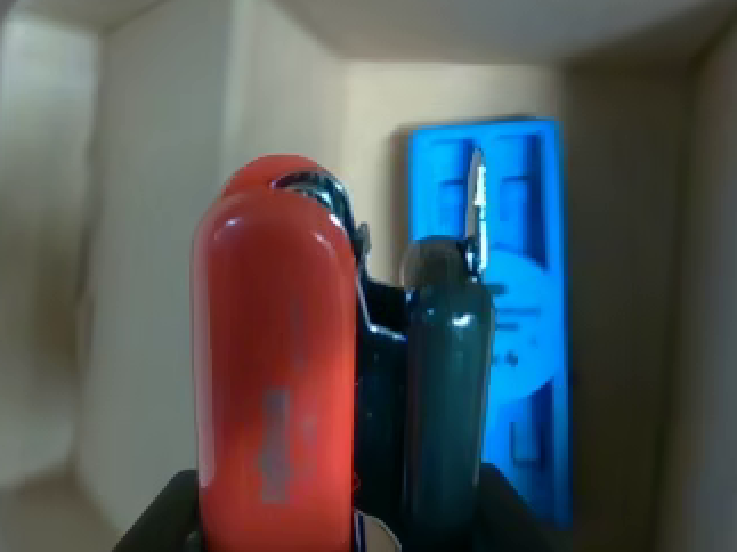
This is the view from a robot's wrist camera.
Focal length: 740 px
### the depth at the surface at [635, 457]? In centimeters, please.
roughly 28cm

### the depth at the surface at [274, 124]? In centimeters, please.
roughly 23cm

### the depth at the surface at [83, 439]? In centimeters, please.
roughly 31cm

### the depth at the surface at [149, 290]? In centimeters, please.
roughly 25cm

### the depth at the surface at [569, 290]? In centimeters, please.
roughly 28cm

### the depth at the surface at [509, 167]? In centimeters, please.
roughly 27cm

